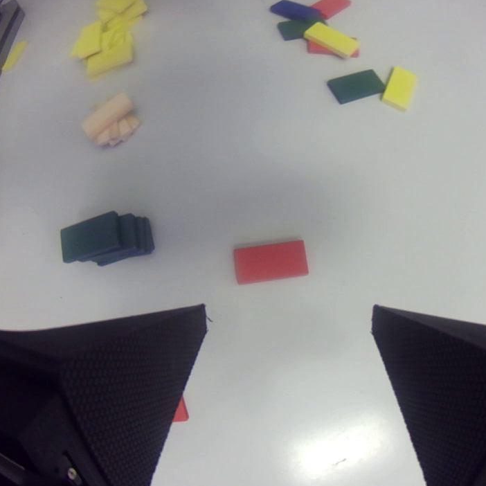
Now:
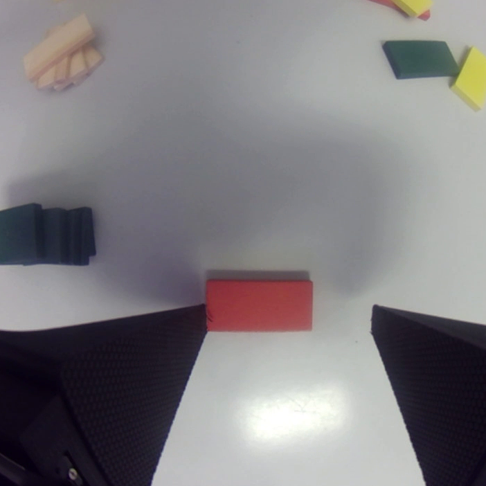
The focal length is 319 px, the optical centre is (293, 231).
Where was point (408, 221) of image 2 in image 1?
[364, 195]
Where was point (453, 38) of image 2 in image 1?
[379, 64]
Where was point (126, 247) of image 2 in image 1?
[176, 240]
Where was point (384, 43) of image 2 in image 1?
[327, 82]
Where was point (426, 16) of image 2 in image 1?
[356, 54]
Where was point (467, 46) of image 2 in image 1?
[391, 67]
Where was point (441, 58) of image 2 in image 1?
[371, 82]
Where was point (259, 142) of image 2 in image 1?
[255, 162]
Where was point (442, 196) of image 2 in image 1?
[387, 175]
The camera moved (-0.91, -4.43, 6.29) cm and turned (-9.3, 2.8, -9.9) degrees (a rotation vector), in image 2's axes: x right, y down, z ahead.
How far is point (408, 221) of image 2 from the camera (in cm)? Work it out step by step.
Match in image 1: (364, 195)
Lens distortion: too large to triangulate
Estimated depth ≈ 13.7 cm
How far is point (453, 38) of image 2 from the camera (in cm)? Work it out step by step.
Match in image 1: (379, 64)
Lens distortion: too large to triangulate
Estimated depth ≈ 14.8 cm
